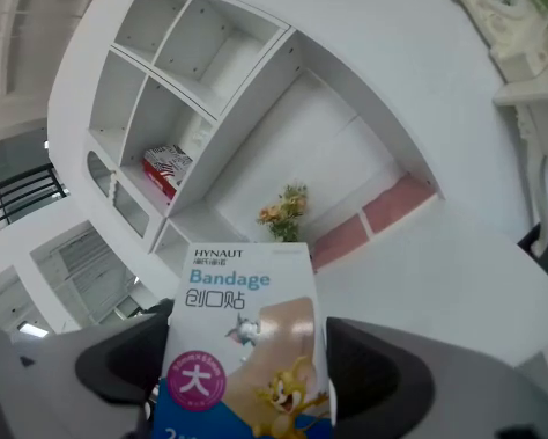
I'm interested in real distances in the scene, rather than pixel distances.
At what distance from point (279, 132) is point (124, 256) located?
1.81 meters

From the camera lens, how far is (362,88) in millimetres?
346

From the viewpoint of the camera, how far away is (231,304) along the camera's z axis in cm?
9.2

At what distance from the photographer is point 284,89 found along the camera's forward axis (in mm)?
540

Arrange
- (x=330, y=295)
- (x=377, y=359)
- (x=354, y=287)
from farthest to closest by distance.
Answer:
(x=330, y=295), (x=354, y=287), (x=377, y=359)

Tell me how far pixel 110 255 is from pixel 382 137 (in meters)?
3.98

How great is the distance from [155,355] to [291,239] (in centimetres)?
53.5

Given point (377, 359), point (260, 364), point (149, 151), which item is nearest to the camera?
point (377, 359)

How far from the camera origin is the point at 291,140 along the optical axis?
619mm

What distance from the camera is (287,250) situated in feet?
0.38

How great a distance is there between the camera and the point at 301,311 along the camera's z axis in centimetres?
9.5

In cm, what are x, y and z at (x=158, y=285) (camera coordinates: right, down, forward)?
(-105.3, 60.5, 132.5)

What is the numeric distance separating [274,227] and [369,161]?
15.84 inches

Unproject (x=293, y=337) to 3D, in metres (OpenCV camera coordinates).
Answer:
(0.012, 0.064, 0.085)

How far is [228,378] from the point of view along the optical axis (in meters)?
0.07

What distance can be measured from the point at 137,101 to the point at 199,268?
685 mm

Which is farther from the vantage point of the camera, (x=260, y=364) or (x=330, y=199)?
(x=330, y=199)

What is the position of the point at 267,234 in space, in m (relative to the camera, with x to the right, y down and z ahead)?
(-0.029, 0.069, 0.802)

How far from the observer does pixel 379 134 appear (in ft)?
1.65

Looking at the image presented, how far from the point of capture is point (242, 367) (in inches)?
2.84

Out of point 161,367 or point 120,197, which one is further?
point 120,197

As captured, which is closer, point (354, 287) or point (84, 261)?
point (354, 287)

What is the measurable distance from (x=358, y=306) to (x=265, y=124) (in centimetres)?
63.9
